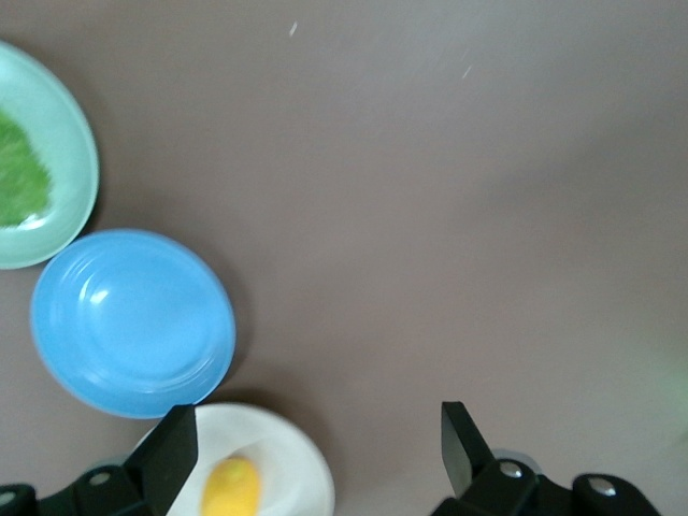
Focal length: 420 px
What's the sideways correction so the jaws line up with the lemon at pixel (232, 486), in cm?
left: 10.1
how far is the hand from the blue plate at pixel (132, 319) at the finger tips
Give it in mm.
330
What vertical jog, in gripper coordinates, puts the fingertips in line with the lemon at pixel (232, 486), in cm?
down: 19.5
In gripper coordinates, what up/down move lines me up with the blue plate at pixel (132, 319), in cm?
down: 3.1
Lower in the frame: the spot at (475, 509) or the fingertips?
the spot at (475, 509)
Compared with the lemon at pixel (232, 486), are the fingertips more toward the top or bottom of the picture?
top
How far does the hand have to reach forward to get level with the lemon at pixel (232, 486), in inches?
9.0
